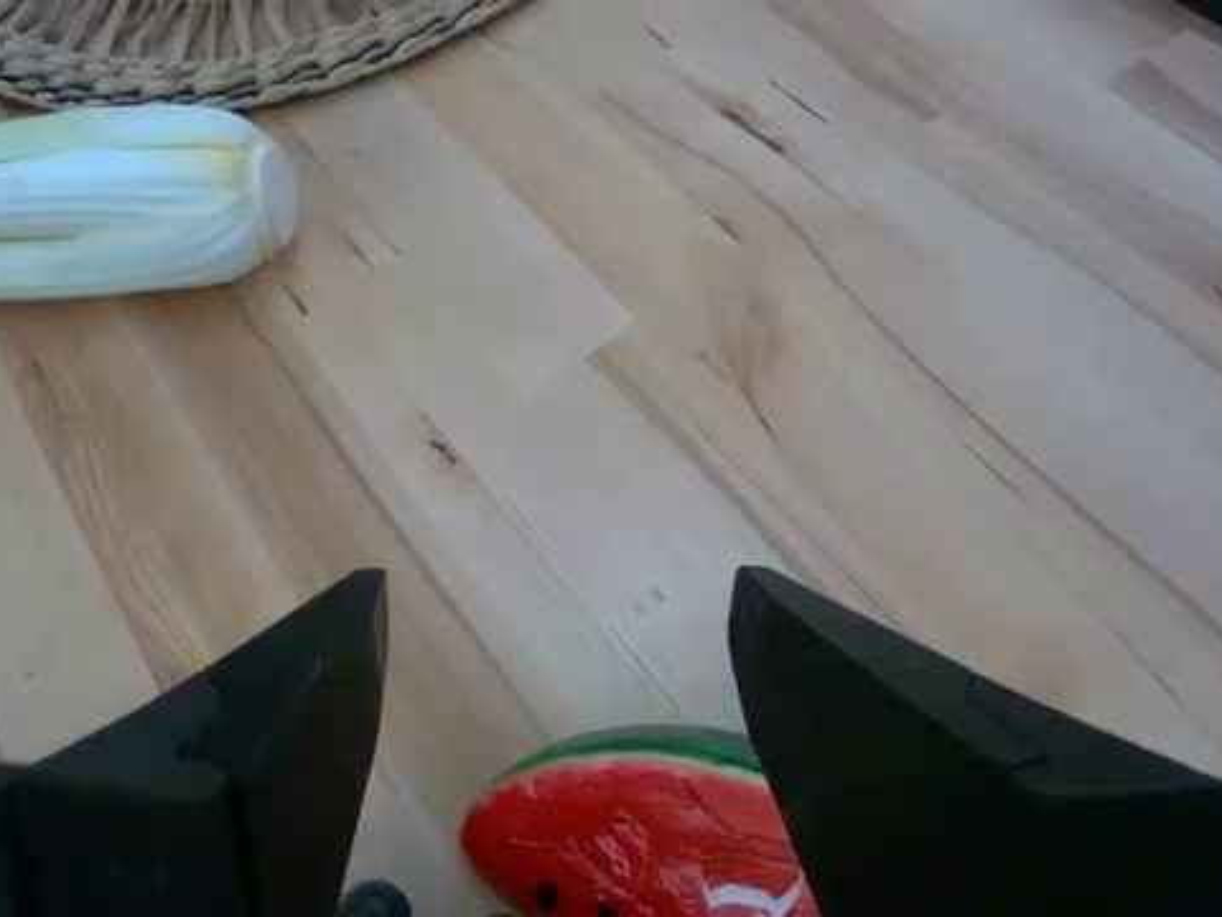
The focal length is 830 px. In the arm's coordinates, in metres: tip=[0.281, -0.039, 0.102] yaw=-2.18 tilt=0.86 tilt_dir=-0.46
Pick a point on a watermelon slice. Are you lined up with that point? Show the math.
Watermelon slice: pixel (642, 829)
Going straight down, the gripper lands at: (600, 723)
Error right in the image ≈ 0.008 m
Error up in the image ≈ -0.021 m
Image right, in the arm's axes = (cos(yaw), sin(yaw)) = (cos(-2.18), sin(-2.18)) = (-0.572, -0.820)
Image up, in the arm's axes = (-sin(yaw), cos(yaw)) = (0.820, -0.572)
Move = error right * image right + error up * image up = 0.008 * (-0.572, -0.820) + (-0.021) * (0.820, -0.572) = (-0.022, 0.005) m
Target = tip + move = (0.281, -0.039) + (-0.022, 0.005) = (0.259, -0.034) m
Distance to move = sqrt((-0.022)^2 + 0.005^2) = 0.023 m
Lined up (within 0.02 m)? 0.023 >= 0.02, so no
